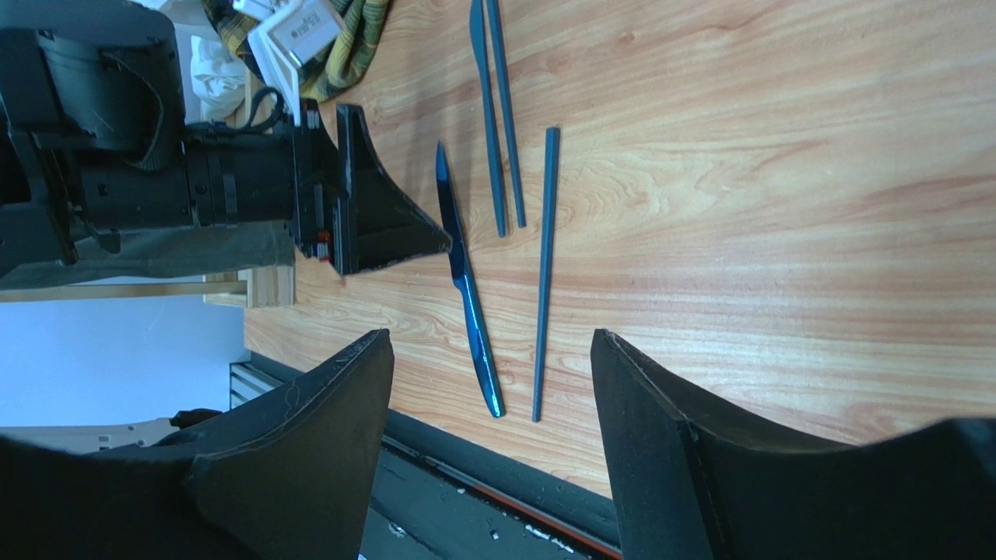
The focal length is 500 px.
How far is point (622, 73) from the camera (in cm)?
27.9
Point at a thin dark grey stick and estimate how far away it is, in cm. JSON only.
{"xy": [551, 172], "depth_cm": 31.4}
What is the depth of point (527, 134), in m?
0.333
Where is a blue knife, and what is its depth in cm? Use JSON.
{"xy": [461, 271], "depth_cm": 37.9}
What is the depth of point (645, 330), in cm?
27.0
